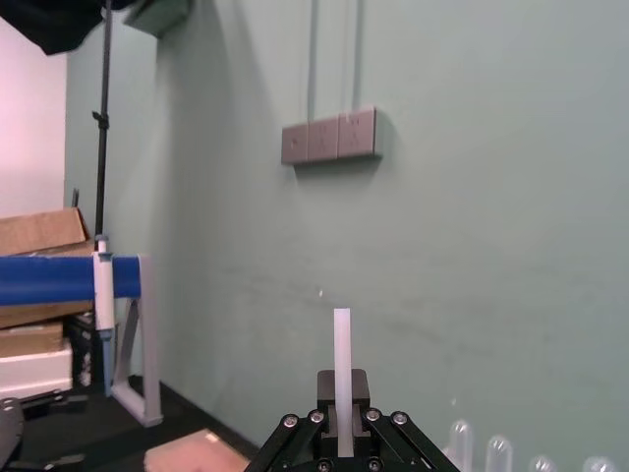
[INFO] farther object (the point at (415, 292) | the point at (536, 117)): The point at (415, 292)
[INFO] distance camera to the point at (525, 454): 57.6cm
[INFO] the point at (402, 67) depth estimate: 73.3cm
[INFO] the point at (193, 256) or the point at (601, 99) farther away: The point at (193, 256)
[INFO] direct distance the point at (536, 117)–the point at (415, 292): 34.3cm
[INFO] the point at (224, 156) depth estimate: 114.4cm
